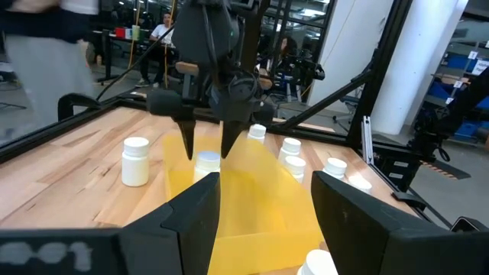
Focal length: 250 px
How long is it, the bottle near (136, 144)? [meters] around 0.078 m
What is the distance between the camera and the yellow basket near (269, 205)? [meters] around 0.411 m
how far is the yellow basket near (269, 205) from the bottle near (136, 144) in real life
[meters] around 0.231 m
